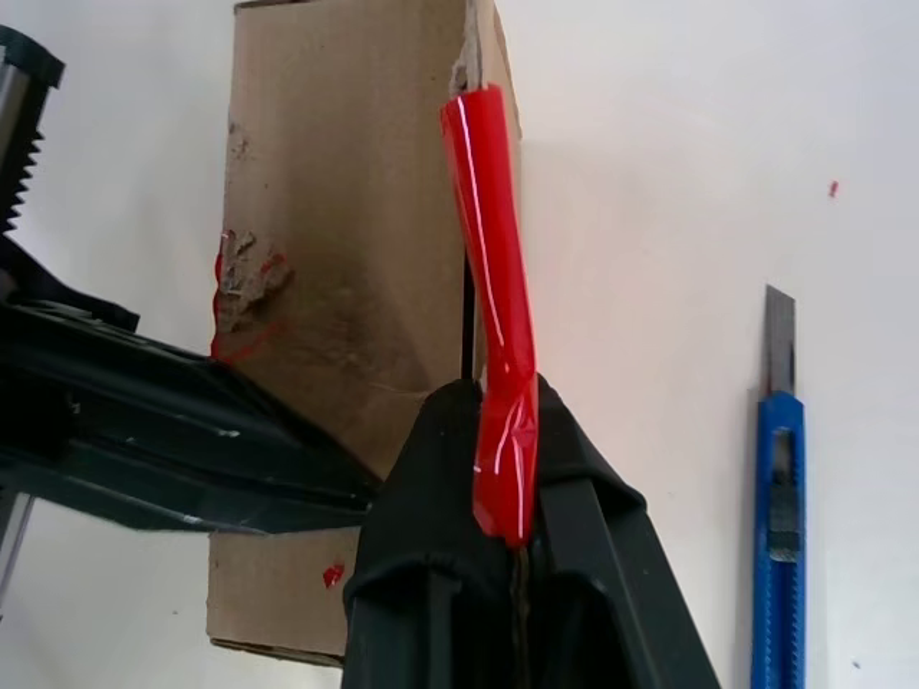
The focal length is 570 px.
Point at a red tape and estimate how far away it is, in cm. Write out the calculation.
Position in the image: (491, 346)
Opposite edges: (477, 89), (514, 547)
Size in the image = √((514 − 477)² + (547 − 89)²) = 459 px
Actual size ≈ 5.0 cm
Depth = focal length × actual size / size in the image = 570 × 5.0 / 459 = 6.2 cm
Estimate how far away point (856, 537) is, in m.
0.19
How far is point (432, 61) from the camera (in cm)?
11.9
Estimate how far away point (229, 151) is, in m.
0.13
